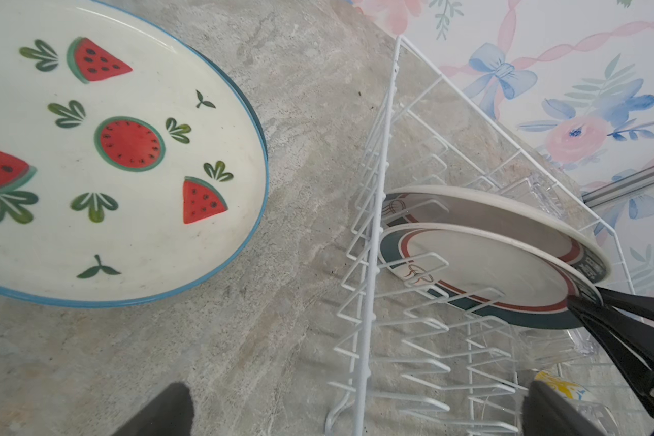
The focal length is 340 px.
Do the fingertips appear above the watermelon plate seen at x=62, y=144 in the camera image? No.
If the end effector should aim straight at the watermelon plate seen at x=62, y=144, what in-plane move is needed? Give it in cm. 17.5 centimetres left and 2.7 centimetres up.
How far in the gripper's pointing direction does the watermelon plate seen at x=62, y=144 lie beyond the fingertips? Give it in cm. 13.8 centimetres.
